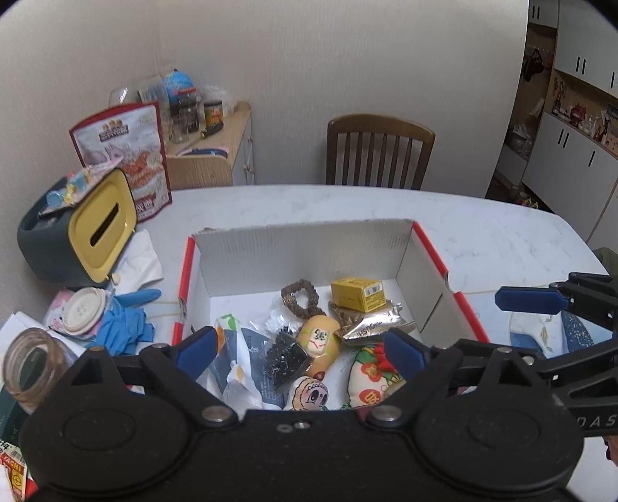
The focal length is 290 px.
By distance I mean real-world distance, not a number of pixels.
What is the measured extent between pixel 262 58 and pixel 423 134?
2.264 ft

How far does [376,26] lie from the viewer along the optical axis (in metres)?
0.80

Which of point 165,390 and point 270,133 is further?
point 270,133

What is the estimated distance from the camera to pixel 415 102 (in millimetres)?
1030

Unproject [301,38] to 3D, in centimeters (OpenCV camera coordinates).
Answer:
(-0.9, -84.1, 83.5)

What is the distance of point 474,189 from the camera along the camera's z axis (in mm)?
1342

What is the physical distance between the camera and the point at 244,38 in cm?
81.4

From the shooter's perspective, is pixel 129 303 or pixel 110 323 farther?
pixel 129 303

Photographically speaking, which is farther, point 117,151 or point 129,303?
point 117,151

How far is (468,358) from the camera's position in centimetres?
8.7

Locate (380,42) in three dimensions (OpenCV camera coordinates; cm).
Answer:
(30.1, -86.4, 84.9)

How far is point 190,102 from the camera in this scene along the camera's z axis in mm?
780

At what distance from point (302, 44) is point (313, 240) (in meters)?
0.94

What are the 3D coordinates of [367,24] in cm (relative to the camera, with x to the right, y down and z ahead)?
(24.4, -91.2, 79.6)

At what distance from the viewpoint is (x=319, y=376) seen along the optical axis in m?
0.28

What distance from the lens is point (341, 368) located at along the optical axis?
0.31 meters

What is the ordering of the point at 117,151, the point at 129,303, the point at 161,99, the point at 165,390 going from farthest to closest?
the point at 161,99 → the point at 117,151 → the point at 129,303 → the point at 165,390

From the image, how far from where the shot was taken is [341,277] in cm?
39.3

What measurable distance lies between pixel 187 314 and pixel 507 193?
304.3 cm

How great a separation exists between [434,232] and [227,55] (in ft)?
3.17

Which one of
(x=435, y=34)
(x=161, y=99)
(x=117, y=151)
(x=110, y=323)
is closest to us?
(x=110, y=323)

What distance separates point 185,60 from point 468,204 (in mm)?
1089

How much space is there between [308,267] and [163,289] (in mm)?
214
